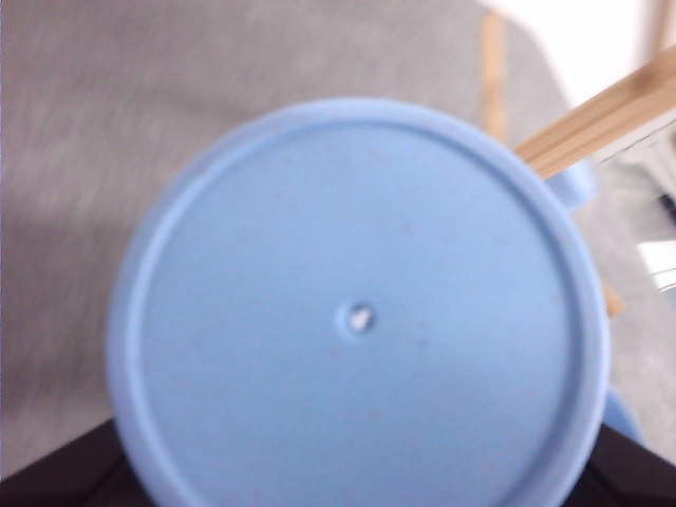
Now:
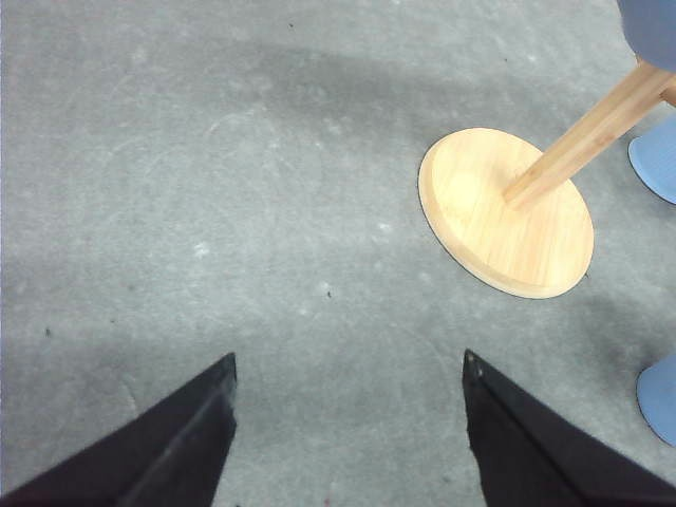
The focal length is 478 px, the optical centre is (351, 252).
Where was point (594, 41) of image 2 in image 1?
[434, 93]
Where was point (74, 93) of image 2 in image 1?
out of view
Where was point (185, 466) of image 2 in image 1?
on the gripper
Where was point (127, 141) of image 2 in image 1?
out of view
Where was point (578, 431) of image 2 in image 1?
on the gripper
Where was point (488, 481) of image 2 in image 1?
on the gripper
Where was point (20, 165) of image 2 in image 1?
out of view
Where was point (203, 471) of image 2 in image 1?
on the gripper
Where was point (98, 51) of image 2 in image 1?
out of view
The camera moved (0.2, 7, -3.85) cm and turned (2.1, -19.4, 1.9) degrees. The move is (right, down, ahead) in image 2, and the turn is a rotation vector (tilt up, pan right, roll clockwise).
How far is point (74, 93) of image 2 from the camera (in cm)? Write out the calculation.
Match in image 1: out of view, so can't triangulate
Depth ~ 30.5 cm
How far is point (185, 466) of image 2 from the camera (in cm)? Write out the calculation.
Match in image 1: it moves with the camera, so can't triangulate
Depth ~ 7.8 cm
